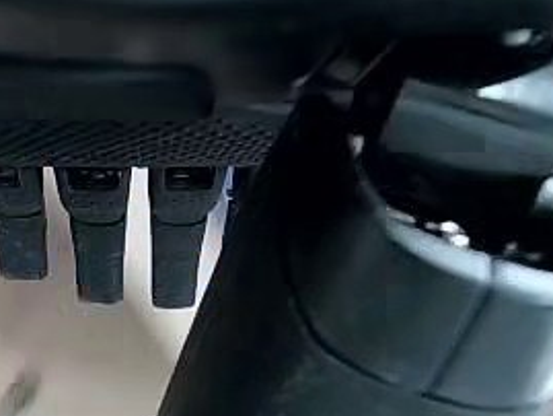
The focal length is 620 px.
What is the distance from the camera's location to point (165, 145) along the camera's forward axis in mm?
90

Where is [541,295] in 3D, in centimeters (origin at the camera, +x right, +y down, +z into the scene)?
(2.0, 0.7, 5.2)

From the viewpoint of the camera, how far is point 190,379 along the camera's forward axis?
0.063 metres

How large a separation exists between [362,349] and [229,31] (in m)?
0.029

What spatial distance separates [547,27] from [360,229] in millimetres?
22

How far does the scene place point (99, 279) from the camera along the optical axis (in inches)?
7.06

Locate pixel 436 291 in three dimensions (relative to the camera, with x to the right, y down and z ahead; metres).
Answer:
(0.012, 0.007, 0.051)

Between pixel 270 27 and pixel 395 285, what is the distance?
0.023 meters

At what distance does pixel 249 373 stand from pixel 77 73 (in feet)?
0.107

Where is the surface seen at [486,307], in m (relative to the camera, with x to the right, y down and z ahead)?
(0.016, 0.008, 0.051)

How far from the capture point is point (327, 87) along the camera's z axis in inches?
2.44

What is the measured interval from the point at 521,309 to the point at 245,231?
0.077ft

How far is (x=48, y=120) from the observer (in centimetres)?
6.7

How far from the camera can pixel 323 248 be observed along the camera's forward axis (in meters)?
0.053

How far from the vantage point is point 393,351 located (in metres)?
0.053

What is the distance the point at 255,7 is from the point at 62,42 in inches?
0.66

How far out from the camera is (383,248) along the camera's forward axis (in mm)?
51

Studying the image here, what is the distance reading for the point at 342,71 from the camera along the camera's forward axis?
6.0cm
